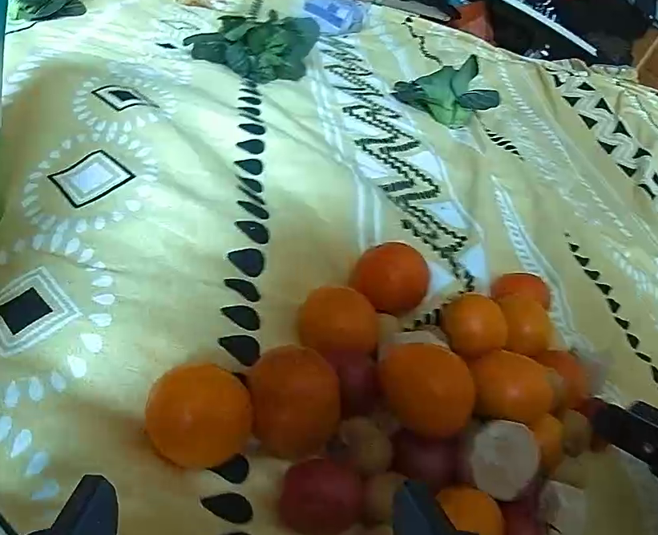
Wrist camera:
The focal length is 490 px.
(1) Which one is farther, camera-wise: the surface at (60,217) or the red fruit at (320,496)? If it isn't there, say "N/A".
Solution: surface at (60,217)
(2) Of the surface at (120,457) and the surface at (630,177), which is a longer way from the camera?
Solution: surface at (630,177)
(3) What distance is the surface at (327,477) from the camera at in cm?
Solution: 15.6
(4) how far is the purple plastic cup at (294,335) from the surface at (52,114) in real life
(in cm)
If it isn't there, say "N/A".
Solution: N/A
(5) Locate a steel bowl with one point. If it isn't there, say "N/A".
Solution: N/A
